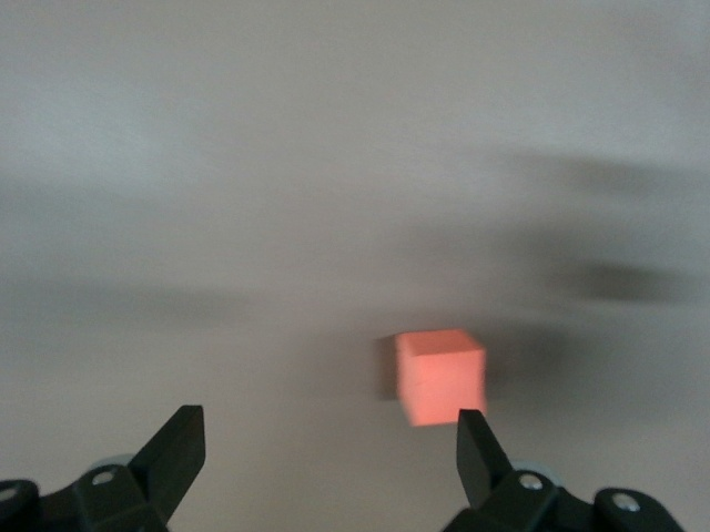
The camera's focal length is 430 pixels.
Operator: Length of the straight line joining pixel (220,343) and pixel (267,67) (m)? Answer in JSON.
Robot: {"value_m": 0.245}
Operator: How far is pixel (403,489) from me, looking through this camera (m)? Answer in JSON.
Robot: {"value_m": 0.437}
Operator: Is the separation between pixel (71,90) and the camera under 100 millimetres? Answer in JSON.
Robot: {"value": false}
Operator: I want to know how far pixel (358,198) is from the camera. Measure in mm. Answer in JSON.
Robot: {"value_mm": 382}
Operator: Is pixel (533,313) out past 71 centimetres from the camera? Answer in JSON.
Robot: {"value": false}
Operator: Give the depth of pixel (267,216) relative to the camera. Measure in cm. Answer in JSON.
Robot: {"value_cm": 37.8}
